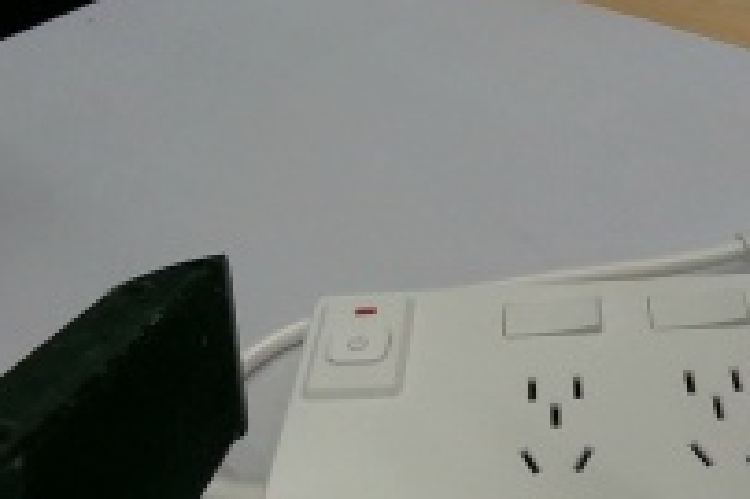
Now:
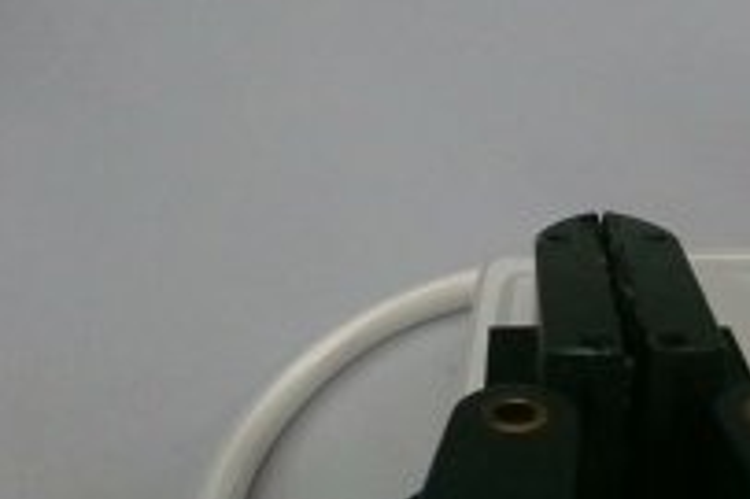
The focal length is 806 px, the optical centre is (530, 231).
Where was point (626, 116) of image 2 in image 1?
[412, 234]
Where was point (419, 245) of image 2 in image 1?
[294, 313]
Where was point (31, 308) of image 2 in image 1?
hidden
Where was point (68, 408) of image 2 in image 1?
hidden
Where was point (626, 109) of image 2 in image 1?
[412, 231]
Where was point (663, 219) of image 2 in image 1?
[427, 285]
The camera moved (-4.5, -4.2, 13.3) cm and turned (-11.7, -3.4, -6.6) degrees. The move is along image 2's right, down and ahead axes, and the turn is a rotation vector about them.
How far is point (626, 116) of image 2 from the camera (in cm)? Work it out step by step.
Match in image 1: (412, 234)
Lens distortion: small
With the camera's turn undone = (412, 234) rotated by (11.7, 3.4, 6.6) degrees = (469, 57)
Shift in x = 469 - 626 = -157 px
Pixels from centre = 469 - 530 = -61 px
Depth = (focal length · move right - pixels from centre · move ahead) / shift = (806 · (-4.5) - (-61) · 13.3) / (-157) = (-3627 - (-811.3)) / (-157) = -2815.7 / (-157) = 17.9 cm
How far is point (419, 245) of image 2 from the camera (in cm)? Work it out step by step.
Match in image 1: (294, 313)
Lens distortion: small
With the camera's turn undone = (294, 313) rotated by (11.7, 3.4, 6.6) degrees = (346, 123)
Shift in y = 123 - 245 = -122 px
Pixels from centre = 123 - 231 = -108 px
Depth = (focal length · move down - pixels from centre · move ahead) / shift = (806 · (-4.2) - (-108) · 13.3) / (-122) = (-3385.2 - (-1436.4)) / (-122) = -1948.8 / (-122) = 16.0 cm
